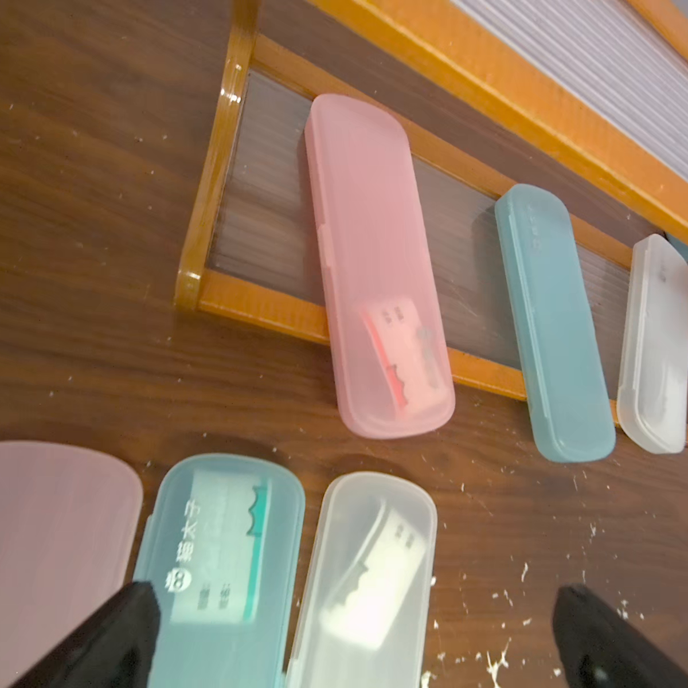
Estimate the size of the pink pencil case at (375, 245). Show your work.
Actual span ≈ 22.4 cm
Endpoints: (355, 99), (401, 436)
Span in the image = sqrt((401 - 355)^2 + (436 - 99)^2) = 340 px
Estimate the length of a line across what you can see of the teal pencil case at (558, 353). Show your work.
Actual span ≈ 22.2 cm
Endpoints: (524, 185), (580, 461)
Span in the image = sqrt((580 - 524)^2 + (461 - 185)^2) = 282 px
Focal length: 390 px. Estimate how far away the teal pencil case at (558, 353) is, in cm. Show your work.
Distance = focal length * actual span / span in the image = 390 * 22.2 / 282 = 30.7 cm
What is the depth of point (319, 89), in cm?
29.2
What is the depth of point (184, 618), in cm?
17.9
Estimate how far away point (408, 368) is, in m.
0.24
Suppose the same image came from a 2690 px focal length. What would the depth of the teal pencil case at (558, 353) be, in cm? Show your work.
Distance = focal length * actual span / span in the image = 2690 * 22.2 / 282 = 211.8 cm
